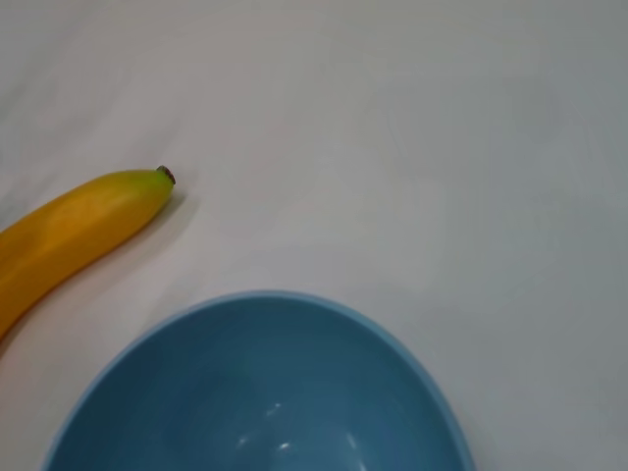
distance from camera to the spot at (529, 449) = 0.241 m
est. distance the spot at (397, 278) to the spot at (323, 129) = 0.114 m
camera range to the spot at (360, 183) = 0.332 m
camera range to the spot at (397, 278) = 0.296 m
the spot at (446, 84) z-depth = 0.348 m
